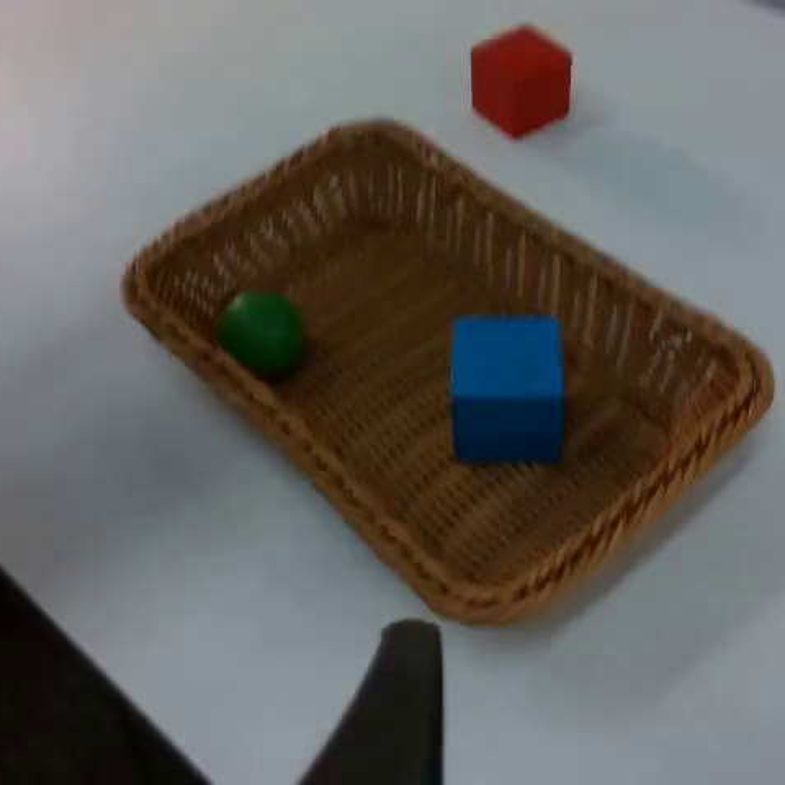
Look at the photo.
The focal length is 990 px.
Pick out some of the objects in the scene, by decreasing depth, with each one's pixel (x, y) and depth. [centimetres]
red cube: [520, 77]; 63.3 cm
brown wicker basket: [380, 237]; 58.7 cm
green ball: [264, 331]; 49.4 cm
blue cube: [507, 373]; 44.1 cm

